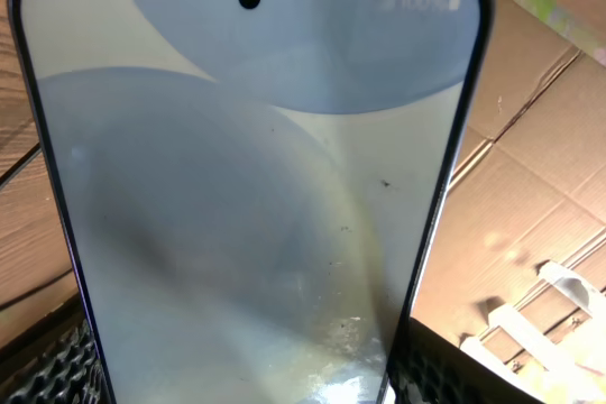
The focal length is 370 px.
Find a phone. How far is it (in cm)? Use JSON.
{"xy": [253, 119], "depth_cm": 6.7}
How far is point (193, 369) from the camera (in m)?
0.096
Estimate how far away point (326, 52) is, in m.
0.061
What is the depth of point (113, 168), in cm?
7.2
